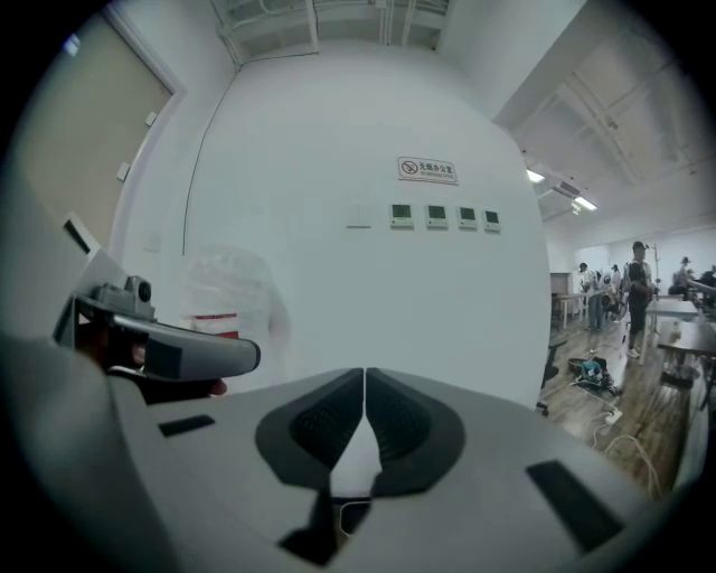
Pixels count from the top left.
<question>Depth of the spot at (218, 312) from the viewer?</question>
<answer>31.6 cm.</answer>
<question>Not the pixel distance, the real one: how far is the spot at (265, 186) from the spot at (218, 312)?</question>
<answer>51.7 cm.</answer>
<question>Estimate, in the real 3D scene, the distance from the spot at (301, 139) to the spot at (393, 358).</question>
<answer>95.5 cm.</answer>
